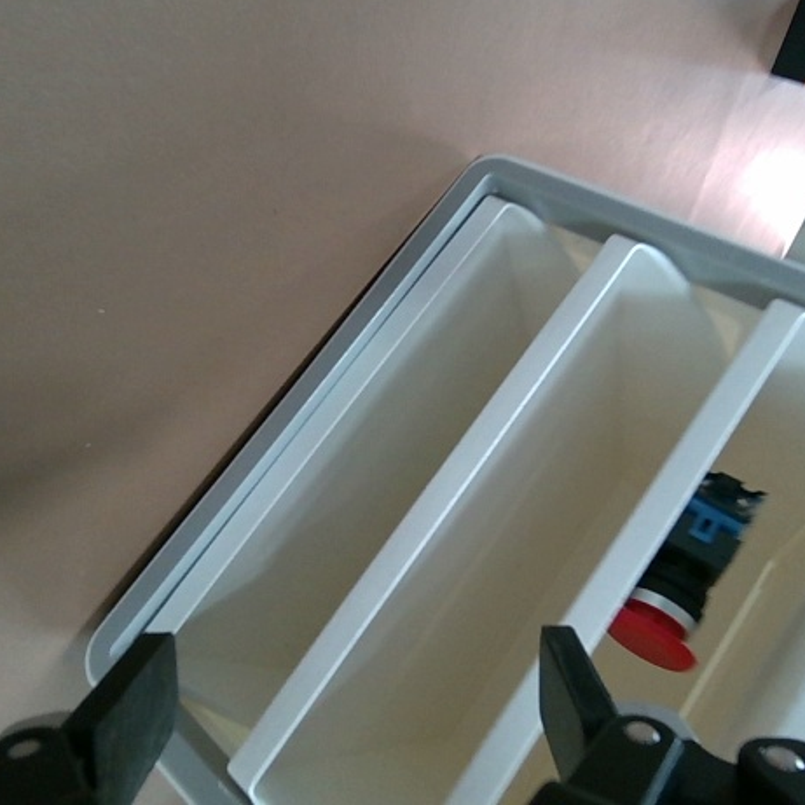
The distance between the lens and the red-capped button at 660,631 is 24.3 centimetres.
To center on the red-capped button at 660,631, the arm must translate right.
The along-axis distance from the fingertips to the drawer at 365,491 works out to 13.9 centimetres.
